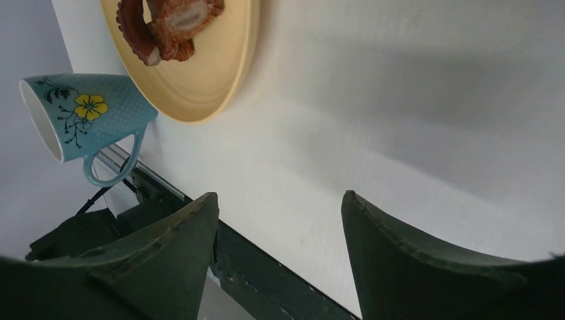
Q1. From the camera's view, if the gripper moved a little leftward, would the space between it and the teal mug get larger or smaller?
A1. Smaller.

Q2. Imagine wiping the image blank with a sideways stroke beginning at the left border. Does the teal mug vanish ahead of the centre point?
A2. Yes.

